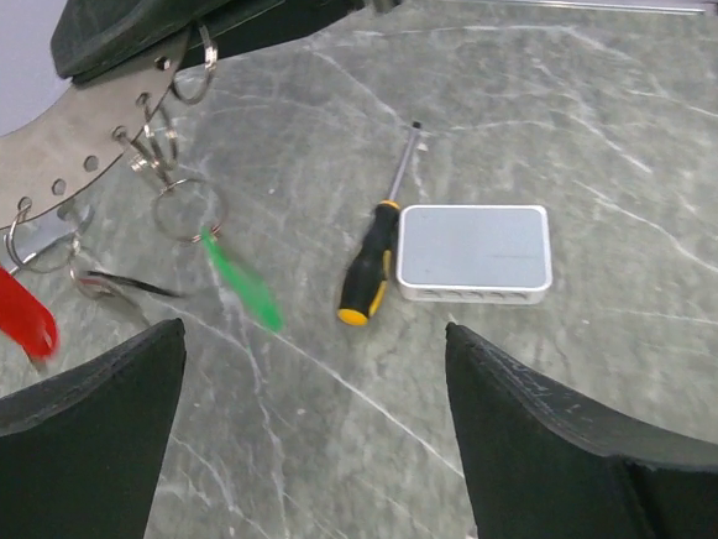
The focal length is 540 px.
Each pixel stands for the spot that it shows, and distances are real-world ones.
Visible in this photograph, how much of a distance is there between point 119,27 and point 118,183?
38.0cm

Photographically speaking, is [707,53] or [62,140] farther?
[707,53]

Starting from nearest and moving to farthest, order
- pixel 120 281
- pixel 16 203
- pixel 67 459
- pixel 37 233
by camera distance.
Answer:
1. pixel 67 459
2. pixel 16 203
3. pixel 120 281
4. pixel 37 233

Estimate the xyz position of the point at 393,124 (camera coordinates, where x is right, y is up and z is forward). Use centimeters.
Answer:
(3.0, 12.9, 47.7)

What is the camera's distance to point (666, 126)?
1.446 ft

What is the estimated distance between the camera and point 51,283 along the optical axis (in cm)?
43.7

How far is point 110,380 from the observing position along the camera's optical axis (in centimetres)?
9.8

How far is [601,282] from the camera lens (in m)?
0.383

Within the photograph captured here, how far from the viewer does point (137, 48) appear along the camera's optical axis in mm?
143

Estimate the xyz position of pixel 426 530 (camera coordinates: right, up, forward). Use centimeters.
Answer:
(4.0, -15.6, 32.0)

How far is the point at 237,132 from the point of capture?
19.43 inches

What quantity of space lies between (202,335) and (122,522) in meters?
0.302

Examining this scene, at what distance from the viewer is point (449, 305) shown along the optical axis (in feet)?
1.271

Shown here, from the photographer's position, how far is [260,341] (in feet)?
1.280

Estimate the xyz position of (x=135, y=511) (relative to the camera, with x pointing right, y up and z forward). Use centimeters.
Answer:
(-4.8, -5.2, 11.2)

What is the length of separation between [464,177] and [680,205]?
160 millimetres

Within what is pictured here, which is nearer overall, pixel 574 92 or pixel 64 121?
pixel 64 121

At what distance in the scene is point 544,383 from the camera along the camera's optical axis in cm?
10.2

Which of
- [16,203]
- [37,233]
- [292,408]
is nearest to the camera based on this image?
[16,203]

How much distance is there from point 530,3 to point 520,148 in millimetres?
190

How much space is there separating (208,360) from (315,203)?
154 millimetres

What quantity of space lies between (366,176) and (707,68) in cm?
30.8

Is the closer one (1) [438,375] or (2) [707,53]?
(1) [438,375]
